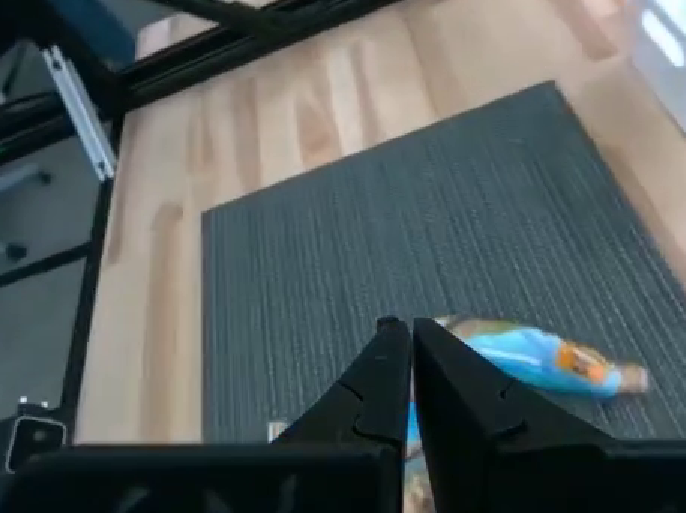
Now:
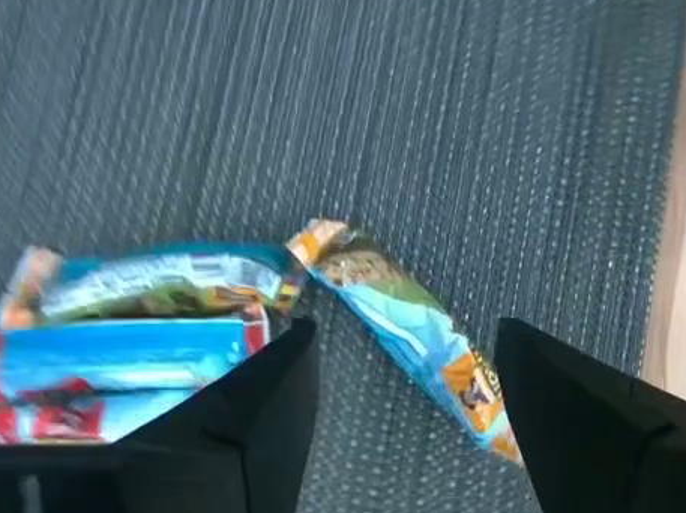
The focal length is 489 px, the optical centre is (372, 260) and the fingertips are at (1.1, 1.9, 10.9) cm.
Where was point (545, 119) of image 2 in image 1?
[533, 206]
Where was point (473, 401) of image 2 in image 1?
[586, 368]
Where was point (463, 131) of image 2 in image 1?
[489, 237]
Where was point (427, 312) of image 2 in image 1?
[522, 333]
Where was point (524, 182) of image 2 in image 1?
[541, 242]
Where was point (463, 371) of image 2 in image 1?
[567, 355]
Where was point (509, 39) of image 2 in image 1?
[488, 182]
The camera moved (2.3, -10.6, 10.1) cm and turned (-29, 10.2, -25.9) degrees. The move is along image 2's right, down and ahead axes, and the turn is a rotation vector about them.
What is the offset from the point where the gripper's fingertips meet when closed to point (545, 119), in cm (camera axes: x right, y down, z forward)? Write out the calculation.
In image 1: (533, 206)
Lens distortion: small
With the camera's turn undone = (533, 206) rotated by (29, -10.2, 25.9) degrees = (528, 7)
Shift in y = 7 - 119 = -112 px
Pixels from centre = 7 - 260 = -253 px
Depth = (focal length * move down - pixels from centre * move ahead) / shift = (489 * (-10.6) - (-253) * 10.1) / (-112) = (-5183.4 - (-2555.3)) / (-112) = -2628.1 / (-112) = 23.5 cm
Right of the camera = (x - centre x) * depth / focal length = (545 - 372) * 23.5 / 489 = 8.3 cm
Down from the camera = (y - centre y) * depth / focal length = (119 - 260) * 23.5 / 489 = -6.8 cm
Offset = (right, down, depth) - fingertips = (8.3, -6.8, 23.5) - (1.1, 1.9, 10.9) = (7.2, -8.7, 12.6) cm
Would the fingertips close on that exact spot? no
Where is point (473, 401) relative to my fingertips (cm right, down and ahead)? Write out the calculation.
In image 1: (586, 368)
Lens distortion: small
With the camera's turn undone = (586, 368) rotated by (29, -10.2, 25.9) degrees = (478, 183)
Shift in y = 183 - 401 = -218 px
Pixels from centre = 183 - 260 = -77 px
Depth = (focal length * move down - pixels from centre * move ahead) / shift = (489 * (-10.6) - (-77) * 10.1) / (-218) = (-5183.4 - (-777.7)) / (-218) = -4405.7 / (-218) = 20.2 cm
Right of the camera = (x - centre x) * depth / focal length = (473 - 372) * 20.2 / 489 = 4.2 cm
Down from the camera = (y - centre y) * depth / focal length = (401 - 260) * 20.2 / 489 = 5.8 cm
Offset = (right, down, depth) - fingertips = (4.2, 5.8, 20.2) - (1.1, 1.9, 10.9) = (3.1, 3.9, 9.3) cm
Would the fingertips close on that exact spot? no
